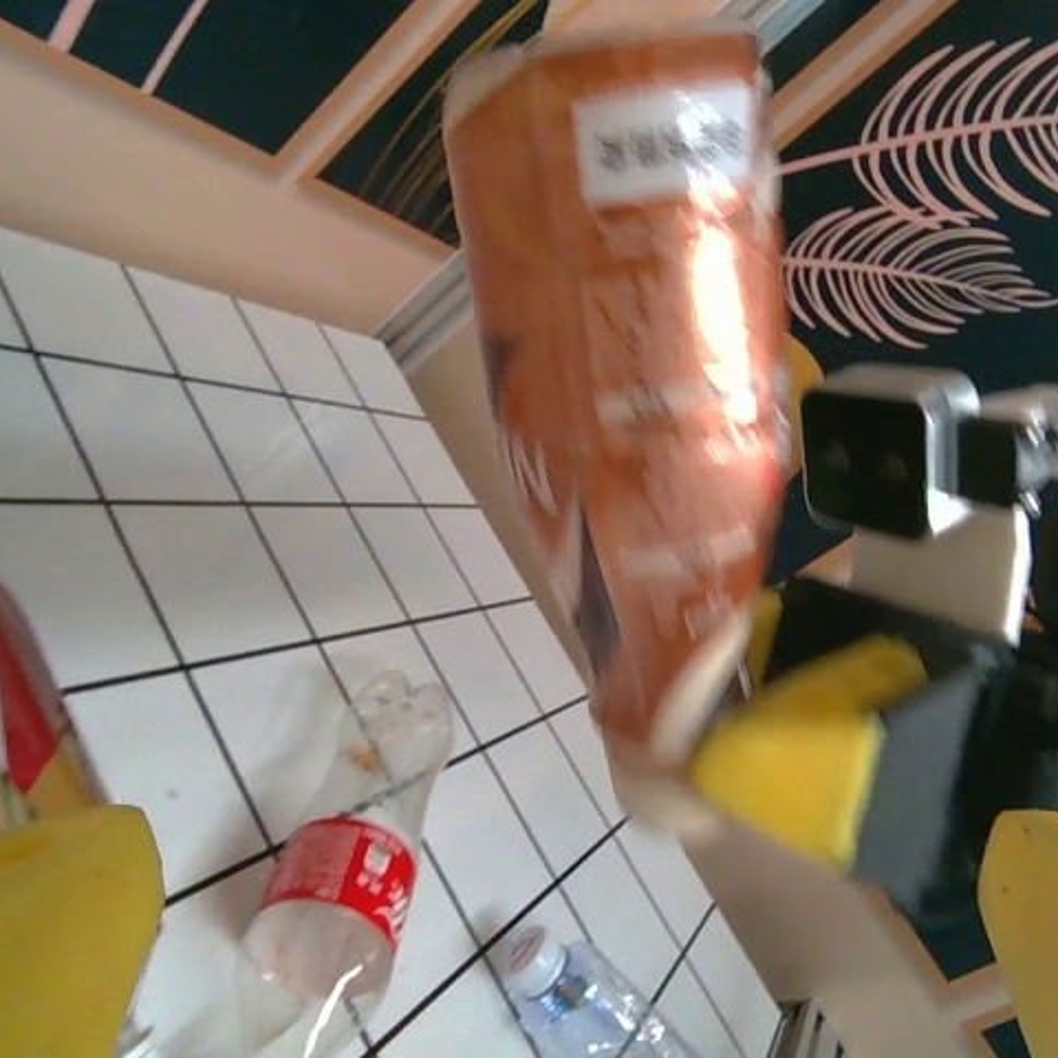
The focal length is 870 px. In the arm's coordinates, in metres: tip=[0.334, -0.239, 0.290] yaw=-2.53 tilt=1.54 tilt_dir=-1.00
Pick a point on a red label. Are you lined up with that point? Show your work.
Red label: pixel (344, 860)
Where the gripper would land, going straight down: left of the picture
Error right in the picture: about 0.104 m
Error up in the picture: about 0.186 m
Picture right, in the arm's axes = (cos(yaw), sin(yaw)) = (cos(-2.53), sin(-2.53)) = (-0.819, -0.574)
Picture up, in the arm's axes = (-sin(yaw), cos(yaw)) = (0.574, -0.819)
Move = error right * picture right + error up * picture up = 0.104 * (-0.819, -0.574) + 0.186 * (0.574, -0.819) = (0.022, -0.212) m
Target = tip + move = (0.334, -0.239) + (0.022, -0.212) = (0.356, -0.451) m
Distance to move = sqrt(0.022^2 + (-0.212)^2) = 0.213 m
Lined up (within 0.02 m)? 0.213 >= 0.02, so no
